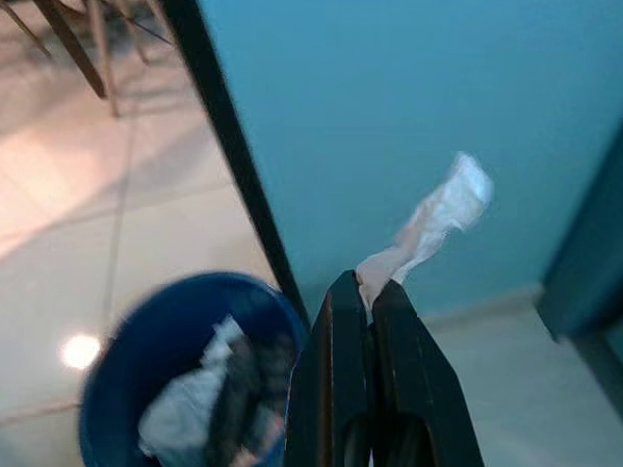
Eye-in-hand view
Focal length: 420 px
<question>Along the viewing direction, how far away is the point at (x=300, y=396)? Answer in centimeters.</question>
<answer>6.9</answer>
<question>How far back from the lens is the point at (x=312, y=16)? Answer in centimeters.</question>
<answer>30.2</answer>
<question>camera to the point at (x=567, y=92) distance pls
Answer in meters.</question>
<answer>0.399</answer>
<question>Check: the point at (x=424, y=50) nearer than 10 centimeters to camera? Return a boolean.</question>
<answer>false</answer>
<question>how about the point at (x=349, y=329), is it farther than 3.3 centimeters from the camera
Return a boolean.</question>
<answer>true</answer>
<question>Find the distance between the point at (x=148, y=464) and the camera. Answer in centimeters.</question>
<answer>56.2</answer>
